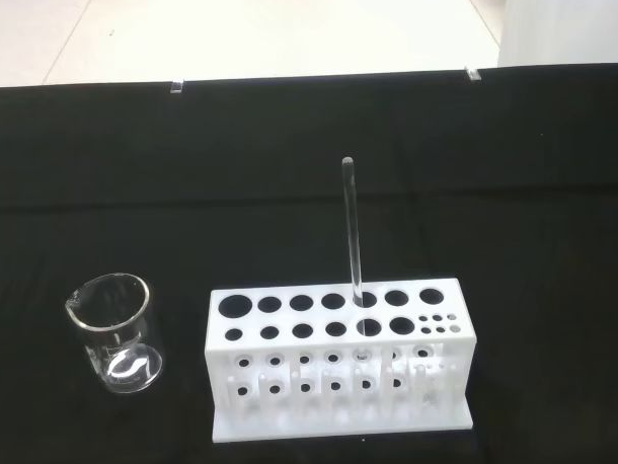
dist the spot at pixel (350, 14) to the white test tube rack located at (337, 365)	113.2 inches.
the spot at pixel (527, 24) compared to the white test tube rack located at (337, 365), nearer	The white test tube rack located at (337, 365).
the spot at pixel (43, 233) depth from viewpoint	30.1 inches.
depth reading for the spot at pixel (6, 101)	39.9 inches.
